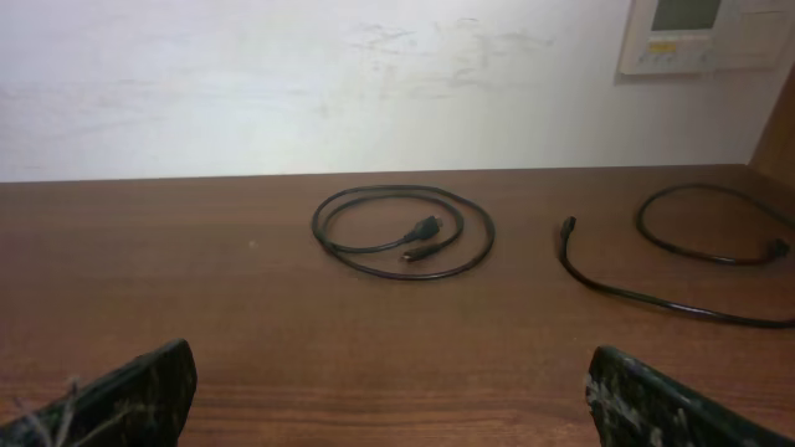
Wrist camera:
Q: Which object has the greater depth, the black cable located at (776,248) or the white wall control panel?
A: The white wall control panel.
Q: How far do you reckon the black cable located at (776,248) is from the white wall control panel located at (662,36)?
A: ~308 millimeters.
